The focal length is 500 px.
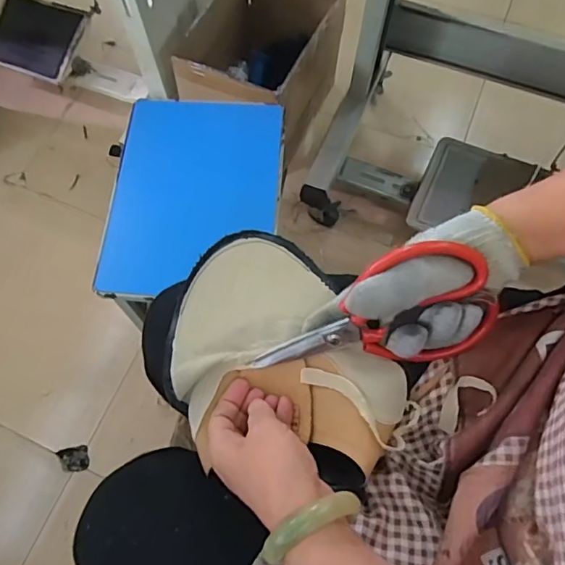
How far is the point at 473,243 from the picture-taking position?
0.353 m

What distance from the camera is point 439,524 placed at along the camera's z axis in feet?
1.210

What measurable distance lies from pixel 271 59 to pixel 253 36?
0.073m

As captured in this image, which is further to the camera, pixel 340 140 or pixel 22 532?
pixel 340 140

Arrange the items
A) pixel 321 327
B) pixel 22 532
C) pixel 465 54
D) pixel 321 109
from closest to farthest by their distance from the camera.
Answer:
pixel 321 327 → pixel 22 532 → pixel 465 54 → pixel 321 109

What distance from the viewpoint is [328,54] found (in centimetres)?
114.6

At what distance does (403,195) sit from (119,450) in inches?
31.62

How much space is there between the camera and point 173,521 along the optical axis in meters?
0.359

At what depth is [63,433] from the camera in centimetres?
99.0

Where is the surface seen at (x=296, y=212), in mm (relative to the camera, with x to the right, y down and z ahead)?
(32, -165, 1176)

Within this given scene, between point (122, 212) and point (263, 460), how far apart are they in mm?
484

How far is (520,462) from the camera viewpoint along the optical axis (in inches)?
13.29

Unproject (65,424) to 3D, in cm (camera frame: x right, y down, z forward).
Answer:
(-43.8, 28.5, 99.8)

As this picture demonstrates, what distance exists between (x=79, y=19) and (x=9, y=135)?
1.138ft

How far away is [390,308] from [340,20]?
3.166ft

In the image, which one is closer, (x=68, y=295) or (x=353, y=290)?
(x=353, y=290)

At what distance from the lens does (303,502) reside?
29.8 centimetres

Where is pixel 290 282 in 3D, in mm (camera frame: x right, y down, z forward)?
(7, 0, 417)

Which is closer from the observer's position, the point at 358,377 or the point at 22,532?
the point at 358,377

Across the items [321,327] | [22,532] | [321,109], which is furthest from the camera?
[321,109]

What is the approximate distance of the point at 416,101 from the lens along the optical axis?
4.214ft

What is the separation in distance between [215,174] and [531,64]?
2.365 ft

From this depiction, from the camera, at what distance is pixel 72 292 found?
3.620ft
